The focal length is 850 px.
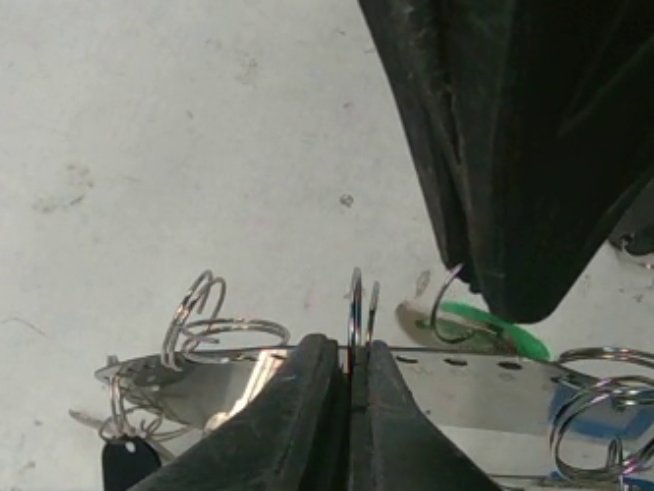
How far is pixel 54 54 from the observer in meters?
0.376

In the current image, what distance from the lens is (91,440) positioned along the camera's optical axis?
11.51 inches

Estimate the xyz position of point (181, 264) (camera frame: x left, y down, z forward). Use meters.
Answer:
(0.053, 0.007, 0.319)

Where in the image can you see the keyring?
(562, 431)

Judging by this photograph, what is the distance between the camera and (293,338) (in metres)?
0.301

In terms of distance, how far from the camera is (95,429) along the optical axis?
0.964 feet

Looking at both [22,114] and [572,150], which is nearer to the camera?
[572,150]

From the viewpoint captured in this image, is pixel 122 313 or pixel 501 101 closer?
pixel 501 101

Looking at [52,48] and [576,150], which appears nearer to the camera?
[576,150]

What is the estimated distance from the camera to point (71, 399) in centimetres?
30.0

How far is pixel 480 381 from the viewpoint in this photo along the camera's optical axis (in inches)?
5.70

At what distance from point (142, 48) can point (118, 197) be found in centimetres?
7.4

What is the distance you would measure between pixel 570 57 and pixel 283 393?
0.182 ft

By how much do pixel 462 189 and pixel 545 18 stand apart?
0.120 ft

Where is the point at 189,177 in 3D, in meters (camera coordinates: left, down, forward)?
(0.053, -0.026, 0.337)

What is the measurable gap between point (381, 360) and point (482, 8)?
58mm

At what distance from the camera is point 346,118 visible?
0.340 meters

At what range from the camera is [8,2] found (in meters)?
0.394
